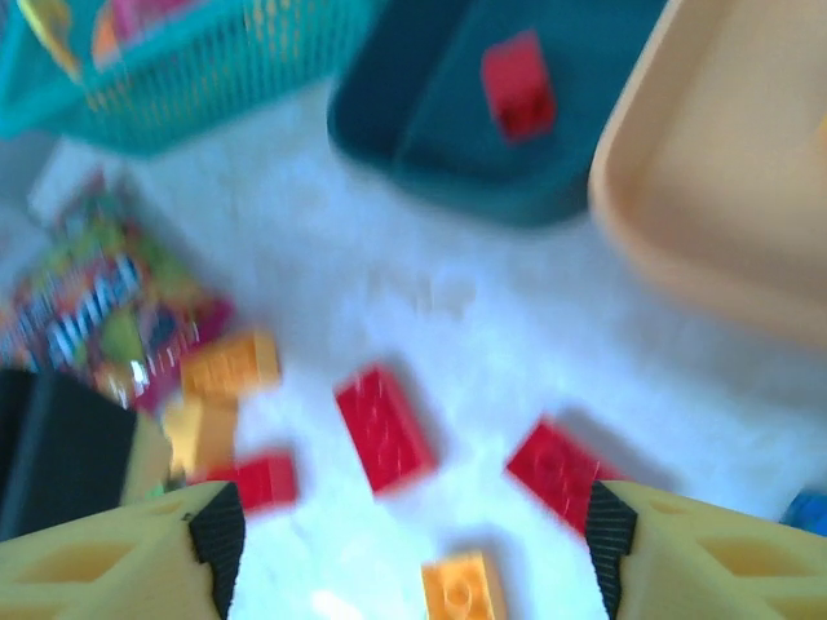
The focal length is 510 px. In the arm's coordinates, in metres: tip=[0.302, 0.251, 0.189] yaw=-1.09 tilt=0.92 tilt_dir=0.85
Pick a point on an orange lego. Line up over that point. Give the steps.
Orange lego: at (463, 590)
Where the gripper would land: (561, 515)
Offset right in the picture ≈ -0.047 m
Offset up in the picture ≈ -0.032 m
Picture right, in the arm's axes = (cos(yaw), sin(yaw)) = (cos(-1.09), sin(-1.09)) = (0.462, -0.887)
Picture up, in the arm's axes = (-sin(yaw), cos(yaw)) = (0.887, 0.462)
Move = offset right × picture right + offset up × picture up = -0.047 × (0.462, -0.887) + (-0.032) × (0.887, 0.462) = (-0.050, 0.027) m
Target = tip + move = (0.302, 0.251) + (-0.050, 0.027) = (0.252, 0.278) m
Length of the move = √((-0.050)² + 0.027²) = 0.057 m
Lined up before moving (within 0.02 m)? 0.057 ≥ 0.02, so no
